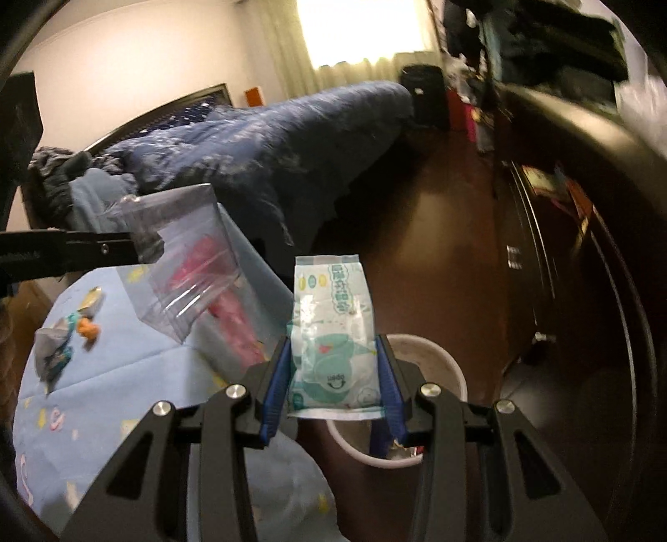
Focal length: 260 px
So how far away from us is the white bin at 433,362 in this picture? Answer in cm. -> 40.8
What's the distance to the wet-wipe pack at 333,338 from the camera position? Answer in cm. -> 11.7
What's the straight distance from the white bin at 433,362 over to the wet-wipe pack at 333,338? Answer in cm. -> 35.9
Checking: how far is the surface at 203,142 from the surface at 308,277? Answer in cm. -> 94.5
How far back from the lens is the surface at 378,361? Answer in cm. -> 10.9
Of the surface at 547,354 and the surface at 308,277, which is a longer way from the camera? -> surface at 547,354
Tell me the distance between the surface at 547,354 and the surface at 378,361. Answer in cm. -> 32.4
